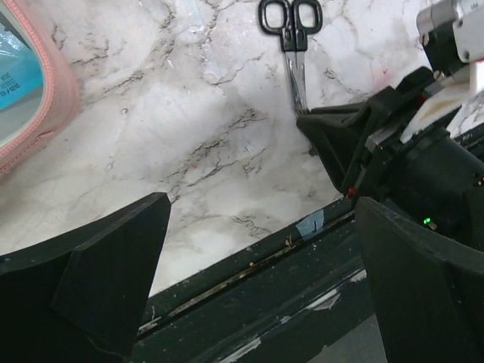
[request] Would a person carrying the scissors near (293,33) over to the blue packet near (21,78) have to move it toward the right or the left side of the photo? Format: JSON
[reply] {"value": "left"}
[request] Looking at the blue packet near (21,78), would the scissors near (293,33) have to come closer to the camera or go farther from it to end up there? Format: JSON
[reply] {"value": "closer"}
